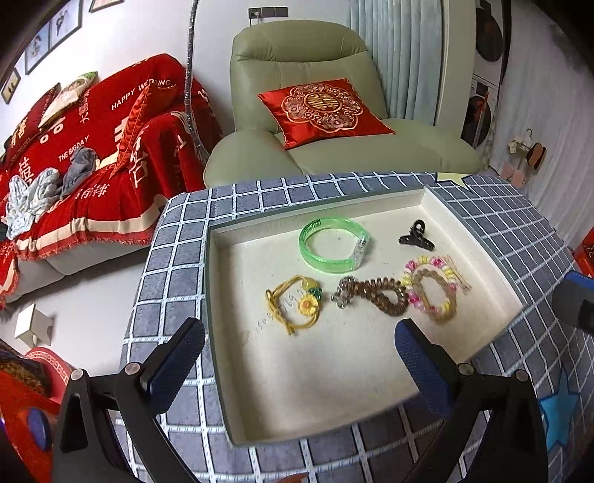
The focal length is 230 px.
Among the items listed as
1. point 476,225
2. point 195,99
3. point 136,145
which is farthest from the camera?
point 195,99

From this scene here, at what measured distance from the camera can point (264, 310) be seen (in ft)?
0.652

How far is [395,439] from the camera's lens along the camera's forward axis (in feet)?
0.391

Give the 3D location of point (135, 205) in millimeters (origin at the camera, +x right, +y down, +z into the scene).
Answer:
(-581, -173, 645)

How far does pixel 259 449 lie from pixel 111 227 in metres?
0.913

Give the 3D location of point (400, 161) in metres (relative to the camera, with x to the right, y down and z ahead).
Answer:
(0.296, -0.272, 0.589)

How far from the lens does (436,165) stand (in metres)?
0.599

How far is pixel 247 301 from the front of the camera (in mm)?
205

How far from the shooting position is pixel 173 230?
28.0 cm

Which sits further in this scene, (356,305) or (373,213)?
(373,213)

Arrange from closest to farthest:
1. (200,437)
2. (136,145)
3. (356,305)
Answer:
(200,437) → (356,305) → (136,145)

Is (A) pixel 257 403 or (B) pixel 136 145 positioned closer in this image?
(A) pixel 257 403

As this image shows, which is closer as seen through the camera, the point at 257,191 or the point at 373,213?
the point at 373,213

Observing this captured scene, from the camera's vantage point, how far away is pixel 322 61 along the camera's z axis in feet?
2.712

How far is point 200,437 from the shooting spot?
125mm

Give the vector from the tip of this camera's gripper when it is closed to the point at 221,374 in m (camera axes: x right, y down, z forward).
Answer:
(-0.055, 0.050, 0.009)

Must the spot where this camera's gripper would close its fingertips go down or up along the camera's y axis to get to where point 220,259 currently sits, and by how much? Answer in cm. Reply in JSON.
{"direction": "up", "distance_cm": 2.9}

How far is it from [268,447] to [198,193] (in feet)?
1.143

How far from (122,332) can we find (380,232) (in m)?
1.037

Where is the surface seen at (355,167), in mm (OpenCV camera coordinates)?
(151, -236, 577)

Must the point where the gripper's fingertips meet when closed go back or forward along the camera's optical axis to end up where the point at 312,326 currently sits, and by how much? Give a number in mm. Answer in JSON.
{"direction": "forward", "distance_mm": 56}

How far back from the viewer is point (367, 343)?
174mm

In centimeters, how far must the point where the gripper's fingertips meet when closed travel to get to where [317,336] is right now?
6.2

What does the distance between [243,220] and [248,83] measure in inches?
37.16

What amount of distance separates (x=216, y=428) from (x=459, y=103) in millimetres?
1513

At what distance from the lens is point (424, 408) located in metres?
0.132

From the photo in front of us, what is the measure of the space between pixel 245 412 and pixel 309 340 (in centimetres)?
7.9
